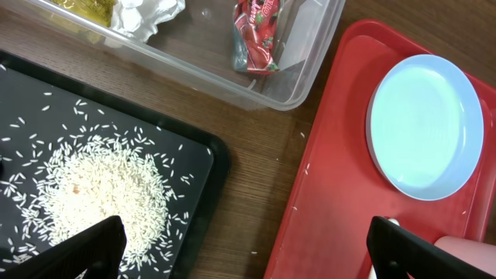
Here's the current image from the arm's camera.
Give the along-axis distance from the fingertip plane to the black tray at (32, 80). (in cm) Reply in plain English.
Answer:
Projected onto the approach axis, the distance from the fingertips to the black tray at (32, 80) comes to 15.0 centimeters.
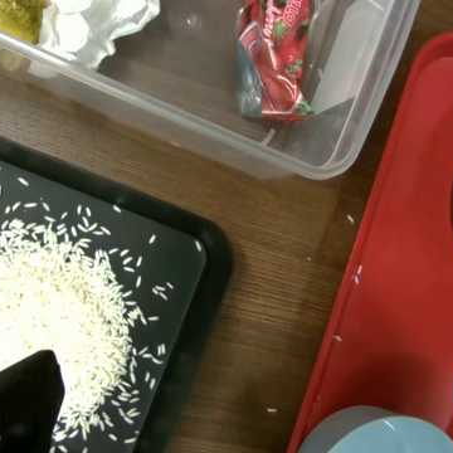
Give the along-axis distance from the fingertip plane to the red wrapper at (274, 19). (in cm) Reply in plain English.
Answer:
Projected onto the approach axis, the distance from the fingertips to the red wrapper at (274, 19) comes to 20.8 centimeters.
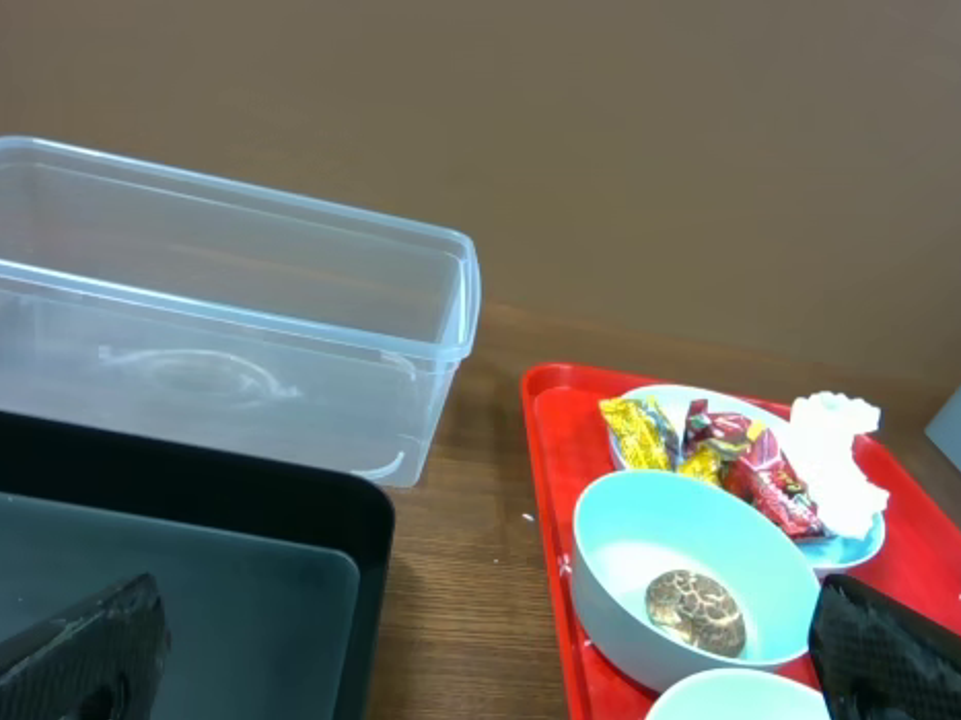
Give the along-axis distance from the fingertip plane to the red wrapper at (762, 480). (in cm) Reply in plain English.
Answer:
Projected onto the approach axis, the distance from the fingertips to the red wrapper at (762, 480) comes to 26.6 centimeters.
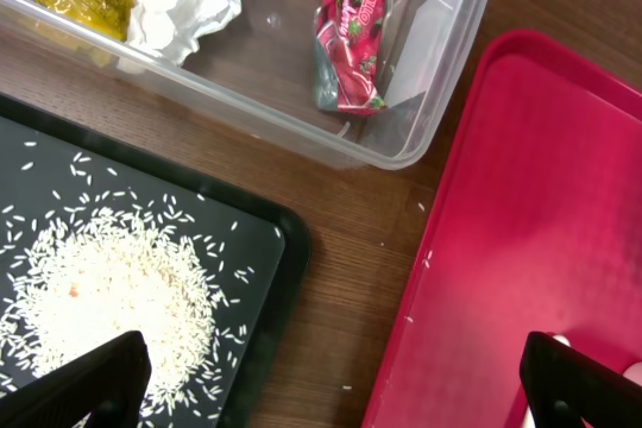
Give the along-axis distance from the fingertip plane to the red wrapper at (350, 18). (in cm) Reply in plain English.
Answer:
Projected onto the approach axis, the distance from the fingertips to the red wrapper at (350, 18) comes to 20.9 centimeters.
